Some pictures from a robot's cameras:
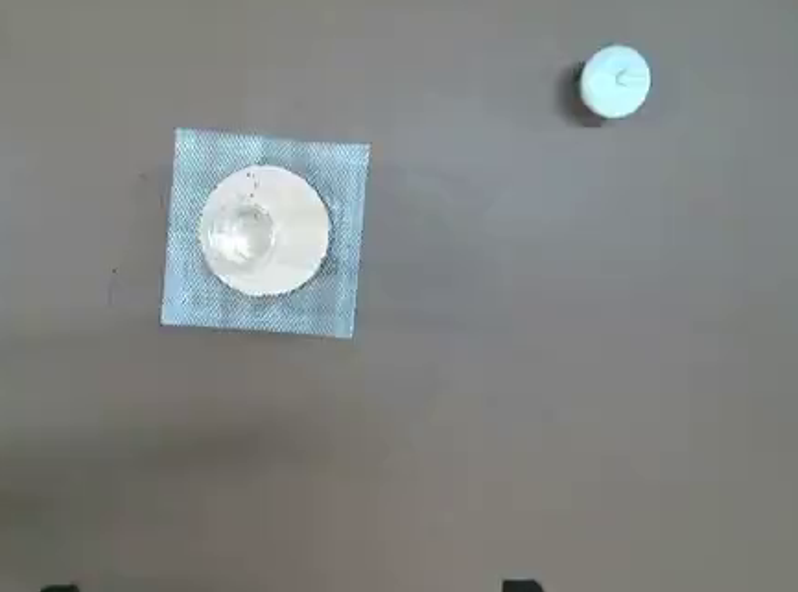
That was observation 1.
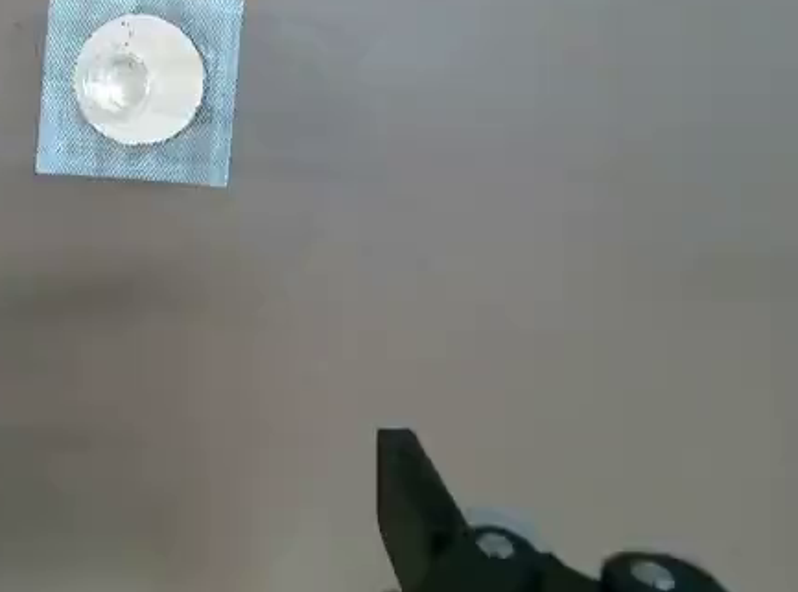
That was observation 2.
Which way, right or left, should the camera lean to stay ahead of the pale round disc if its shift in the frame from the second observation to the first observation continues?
Right.
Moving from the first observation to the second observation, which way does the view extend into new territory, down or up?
Down.
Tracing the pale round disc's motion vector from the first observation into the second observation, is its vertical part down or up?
Up.
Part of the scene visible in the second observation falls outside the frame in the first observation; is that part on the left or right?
Right.
